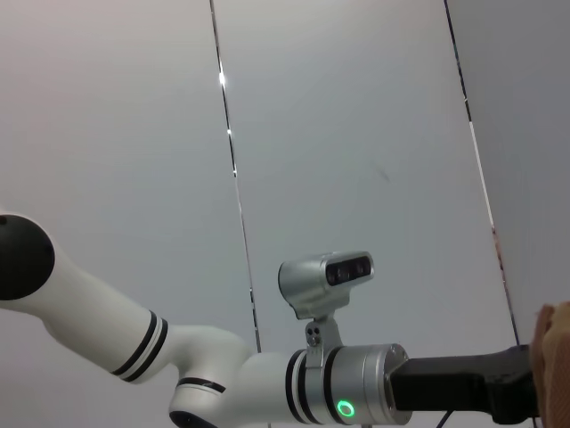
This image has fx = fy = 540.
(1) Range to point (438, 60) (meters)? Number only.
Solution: 0.916
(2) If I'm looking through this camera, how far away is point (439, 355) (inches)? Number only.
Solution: 32.0
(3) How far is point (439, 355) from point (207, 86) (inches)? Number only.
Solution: 21.2
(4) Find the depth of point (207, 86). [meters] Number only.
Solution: 0.832
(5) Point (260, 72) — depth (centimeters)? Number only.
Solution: 85.4
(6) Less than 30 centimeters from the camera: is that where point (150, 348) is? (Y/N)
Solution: N
